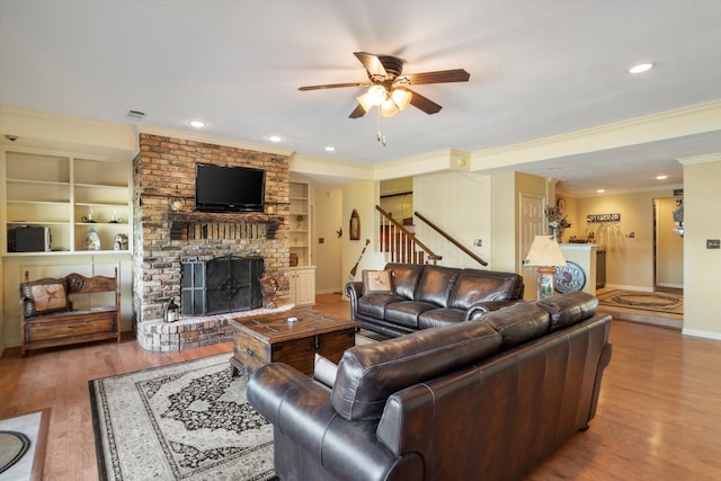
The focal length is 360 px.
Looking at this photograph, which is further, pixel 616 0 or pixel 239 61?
pixel 239 61

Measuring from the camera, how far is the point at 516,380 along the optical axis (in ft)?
5.49

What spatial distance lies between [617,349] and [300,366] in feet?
12.3

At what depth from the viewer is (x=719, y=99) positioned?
11.2 ft

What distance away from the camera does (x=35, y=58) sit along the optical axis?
8.55 ft

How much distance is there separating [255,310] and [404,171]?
335 centimetres

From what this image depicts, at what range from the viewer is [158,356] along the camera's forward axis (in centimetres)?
398

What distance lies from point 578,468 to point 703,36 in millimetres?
2799

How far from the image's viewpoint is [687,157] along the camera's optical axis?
479 centimetres

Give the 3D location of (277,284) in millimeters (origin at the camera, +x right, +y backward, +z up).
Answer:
(-1185, -5176, -629)

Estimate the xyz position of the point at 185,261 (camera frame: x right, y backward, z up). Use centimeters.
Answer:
(-223, -461, -27)

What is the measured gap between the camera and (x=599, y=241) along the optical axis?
9.20m

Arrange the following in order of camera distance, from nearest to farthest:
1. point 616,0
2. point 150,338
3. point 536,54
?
point 616,0 < point 536,54 < point 150,338

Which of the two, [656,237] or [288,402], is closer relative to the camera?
[288,402]

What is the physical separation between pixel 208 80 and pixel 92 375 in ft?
9.62

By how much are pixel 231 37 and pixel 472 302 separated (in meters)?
3.43

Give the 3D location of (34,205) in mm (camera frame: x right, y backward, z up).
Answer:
(-4095, -4539, 438)

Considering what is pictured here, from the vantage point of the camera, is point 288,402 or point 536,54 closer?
point 288,402

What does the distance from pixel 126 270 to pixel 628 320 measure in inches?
296

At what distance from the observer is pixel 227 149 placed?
4.95 meters

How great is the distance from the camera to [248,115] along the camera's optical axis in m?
3.90

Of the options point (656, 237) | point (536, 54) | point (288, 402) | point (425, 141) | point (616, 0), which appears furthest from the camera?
point (656, 237)

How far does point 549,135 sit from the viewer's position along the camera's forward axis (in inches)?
184
